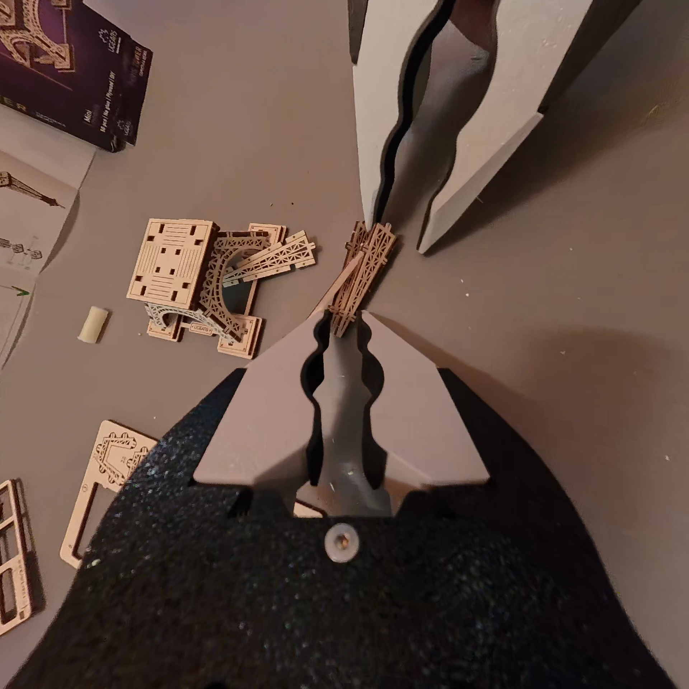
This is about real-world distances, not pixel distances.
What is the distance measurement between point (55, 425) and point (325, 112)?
0.944 feet

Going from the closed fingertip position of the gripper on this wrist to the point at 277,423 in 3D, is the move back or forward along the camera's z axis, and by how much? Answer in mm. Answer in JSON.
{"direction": "back", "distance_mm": 76}

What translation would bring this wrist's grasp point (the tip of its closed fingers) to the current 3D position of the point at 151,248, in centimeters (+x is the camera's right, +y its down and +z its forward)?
(-10.6, -3.8, 0.6)

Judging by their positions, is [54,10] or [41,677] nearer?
[41,677]

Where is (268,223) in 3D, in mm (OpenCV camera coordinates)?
(-48, -77, 184)

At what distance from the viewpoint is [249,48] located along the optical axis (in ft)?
0.698

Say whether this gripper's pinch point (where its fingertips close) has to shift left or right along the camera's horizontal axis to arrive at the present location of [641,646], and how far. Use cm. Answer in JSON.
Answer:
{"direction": "right", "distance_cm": 4.4}

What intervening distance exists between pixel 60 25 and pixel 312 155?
0.214 meters

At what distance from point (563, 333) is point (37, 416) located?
34.4 centimetres

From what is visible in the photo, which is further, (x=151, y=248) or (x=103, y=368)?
(x=103, y=368)

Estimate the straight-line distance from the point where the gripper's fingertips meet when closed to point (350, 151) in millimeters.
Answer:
105

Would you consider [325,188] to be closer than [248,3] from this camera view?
Yes

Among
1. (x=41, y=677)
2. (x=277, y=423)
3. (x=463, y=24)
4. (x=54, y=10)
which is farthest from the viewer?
(x=54, y=10)

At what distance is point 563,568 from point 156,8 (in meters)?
0.437

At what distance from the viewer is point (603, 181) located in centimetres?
13.3

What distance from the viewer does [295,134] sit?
0.619 ft

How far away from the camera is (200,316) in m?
0.158

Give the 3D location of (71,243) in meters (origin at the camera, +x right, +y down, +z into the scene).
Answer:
(-0.223, -0.083, 0.236)

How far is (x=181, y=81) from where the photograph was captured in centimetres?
22.8

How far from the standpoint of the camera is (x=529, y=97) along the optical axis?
0.314 ft

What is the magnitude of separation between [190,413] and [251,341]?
90mm

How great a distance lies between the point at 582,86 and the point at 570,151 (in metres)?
0.035

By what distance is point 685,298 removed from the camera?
0.388 ft

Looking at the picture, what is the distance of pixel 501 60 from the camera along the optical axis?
3.70 inches

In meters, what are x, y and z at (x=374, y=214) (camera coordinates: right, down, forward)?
(0.015, -0.064, 0.142)

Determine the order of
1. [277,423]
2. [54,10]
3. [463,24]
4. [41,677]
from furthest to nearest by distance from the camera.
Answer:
[54,10]
[463,24]
[277,423]
[41,677]

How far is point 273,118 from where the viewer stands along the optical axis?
19.6cm
